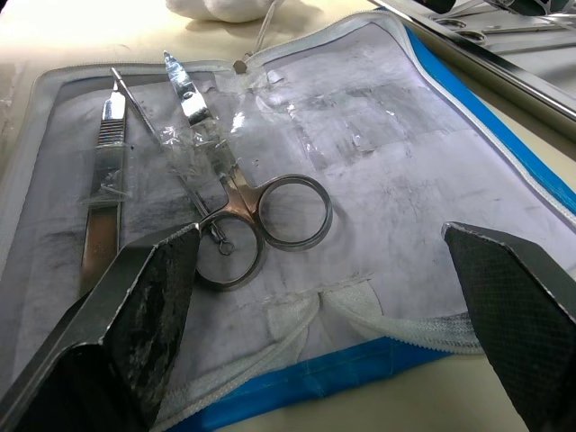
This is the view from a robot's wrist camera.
Depth to the point at column 150, row 219, please. roughly 11.0cm
the point at column 206, row 164 or the point at column 430, row 353 nearer to camera the point at column 430, row 353
Guess how far the open blue pack @ column 378, row 361 is from the lens. roughly 8.4cm
How far from the camera would you say the point at column 418, row 398 is? roughly 7.7cm
Estimate the camera's range to the point at column 238, row 244. roughly 10.5cm
